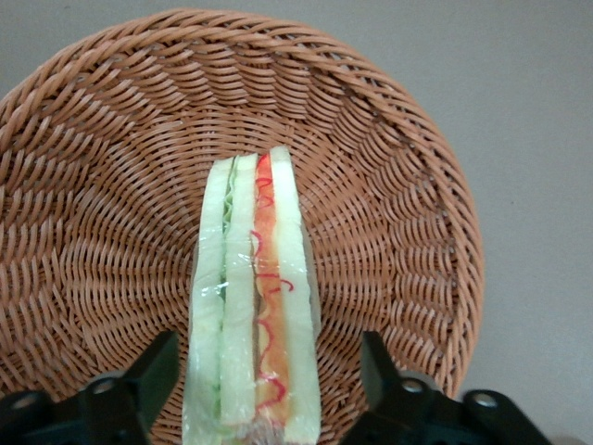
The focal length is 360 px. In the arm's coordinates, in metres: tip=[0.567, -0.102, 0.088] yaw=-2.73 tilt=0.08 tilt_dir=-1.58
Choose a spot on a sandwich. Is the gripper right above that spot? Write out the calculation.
Sandwich: at (255, 307)
Where the gripper would land: (272, 342)
Offset right in the image ~ -0.006 m
Offset up in the image ~ 0.020 m
Image right, in the arm's axes = (cos(yaw), sin(yaw)) = (cos(-2.73), sin(-2.73)) = (-0.916, -0.400)
Image up, in the arm's axes = (-sin(yaw), cos(yaw)) = (0.400, -0.916)
Move = offset right * image right + offset up * image up = -0.006 * (-0.916, -0.400) + 0.020 * (0.400, -0.916) = (0.013, -0.016) m
Goal = tip + move = (0.567, -0.102) + (0.013, -0.016) = (0.580, -0.118) m
Distance to move = sqrt(0.013**2 + (-0.016)**2) = 0.021 m
Lined up (within 0.02 m)? 0.021 >= 0.02, so no
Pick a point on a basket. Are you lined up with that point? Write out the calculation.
Basket: at (389, 185)
Where the gripper would land: (272, 342)
Offset right in the image ~ 0.071 m
Offset up in the image ~ 0.072 m
Image right, in the arm's axes = (cos(yaw), sin(yaw)) = (cos(-2.73), sin(-2.73)) = (-0.916, -0.400)
Image up, in the arm's axes = (-sin(yaw), cos(yaw)) = (0.400, -0.916)
Move = offset right * image right + offset up * image up = 0.071 * (-0.916, -0.400) + 0.072 * (0.400, -0.916) = (-0.036, -0.094) m
Goal = tip + move = (0.567, -0.102) + (-0.036, -0.094) = (0.531, -0.196) m
Distance to move = sqrt((-0.036)**2 + (-0.094)**2) = 0.101 m
Lined up (within 0.02 m)? 0.101 >= 0.02, so no
